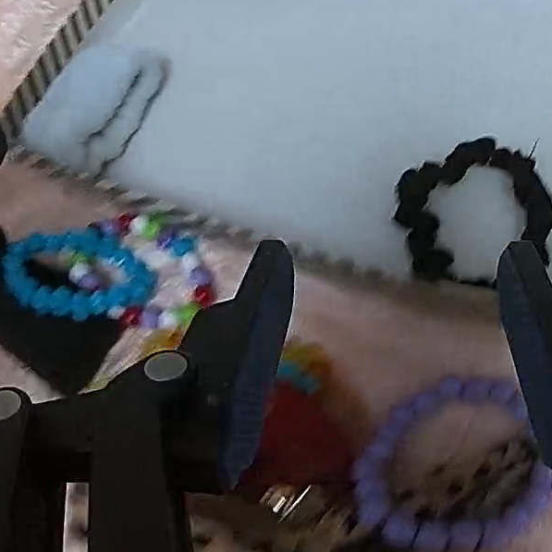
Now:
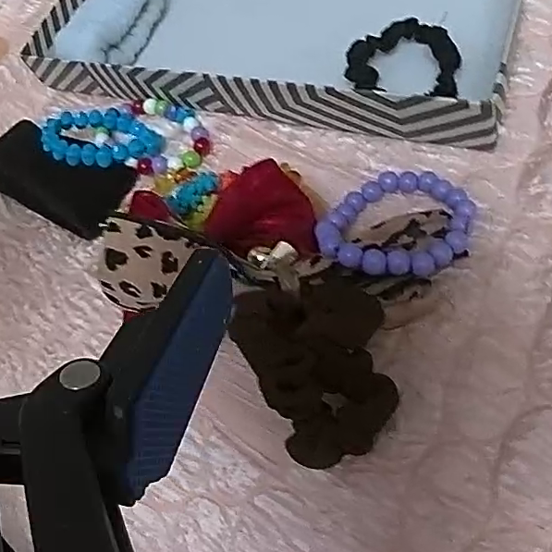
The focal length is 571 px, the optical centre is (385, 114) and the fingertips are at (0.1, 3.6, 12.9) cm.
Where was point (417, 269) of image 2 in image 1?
[487, 545]
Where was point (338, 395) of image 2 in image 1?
out of view
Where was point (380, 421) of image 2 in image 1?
out of view
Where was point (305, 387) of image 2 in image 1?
out of view
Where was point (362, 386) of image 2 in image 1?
out of view
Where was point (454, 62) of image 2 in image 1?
[547, 219]
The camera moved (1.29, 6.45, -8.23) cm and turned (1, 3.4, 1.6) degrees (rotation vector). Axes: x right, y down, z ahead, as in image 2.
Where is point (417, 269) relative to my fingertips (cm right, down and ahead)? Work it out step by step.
In image 1: (487, 545)
Lens distortion: too large to triangulate
Depth ≈ 20.8 cm
Right of the camera ≈ 1.2 cm
Down from the camera ≈ 5.8 cm
From the fingertips = (right, down, depth) - fingertips = (1.2, 5.8, 20.8) - (0.1, 3.6, 12.9) = (1.1, 2.2, 7.9) cm
If I closed now, would that point be between the fingertips? no
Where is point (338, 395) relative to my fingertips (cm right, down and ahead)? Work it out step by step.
In image 1: out of view, so can't triangulate
Depth ≈ 17.8 cm
Right of the camera ≈ -1.6 cm
Down from the camera ≈ 9.6 cm
From the fingertips = (right, down, depth) - fingertips = (-1.6, 9.6, 17.8) - (0.1, 3.6, 12.9) = (-1.7, 6.0, 4.9) cm
If I closed now, would that point be between the fingertips? no
